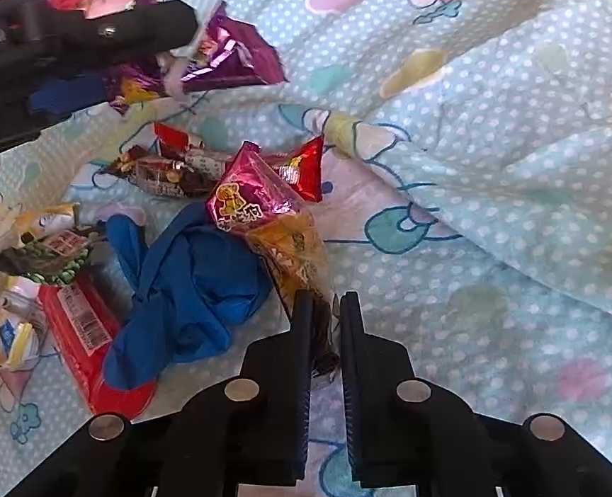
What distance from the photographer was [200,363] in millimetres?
160

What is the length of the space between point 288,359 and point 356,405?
2.0cm

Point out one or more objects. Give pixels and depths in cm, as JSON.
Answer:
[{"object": "blue glove", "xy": [188, 286], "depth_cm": 15.0}, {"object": "red packet", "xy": [92, 335], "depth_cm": 15.5}]

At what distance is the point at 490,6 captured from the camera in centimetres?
19.0

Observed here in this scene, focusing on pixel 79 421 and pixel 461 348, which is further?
pixel 79 421

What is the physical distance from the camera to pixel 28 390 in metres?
0.19

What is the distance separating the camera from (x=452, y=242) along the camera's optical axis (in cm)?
14.8

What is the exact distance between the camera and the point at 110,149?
0.24 metres

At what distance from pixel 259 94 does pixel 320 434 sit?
0.18 meters

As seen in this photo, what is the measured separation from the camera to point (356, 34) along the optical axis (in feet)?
0.73

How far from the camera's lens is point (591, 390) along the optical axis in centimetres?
9.7

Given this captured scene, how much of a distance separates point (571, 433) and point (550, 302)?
0.06 m

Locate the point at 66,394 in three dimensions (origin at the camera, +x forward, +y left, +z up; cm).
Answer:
(18.2, 11.7, -7.5)

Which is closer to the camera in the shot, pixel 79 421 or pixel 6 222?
pixel 79 421

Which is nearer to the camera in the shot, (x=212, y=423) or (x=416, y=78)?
(x=212, y=423)

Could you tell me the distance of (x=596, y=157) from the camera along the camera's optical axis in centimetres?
12.7

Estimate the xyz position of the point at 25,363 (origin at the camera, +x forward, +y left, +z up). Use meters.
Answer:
(0.205, 0.159, -0.070)
